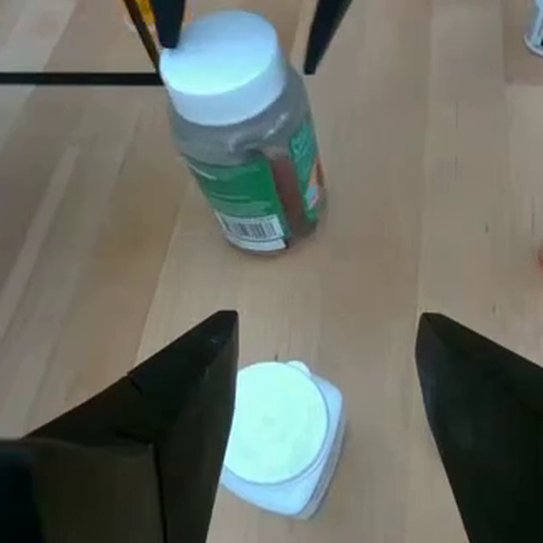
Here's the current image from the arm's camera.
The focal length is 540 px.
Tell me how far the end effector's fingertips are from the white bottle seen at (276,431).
Approximately 8.0 cm
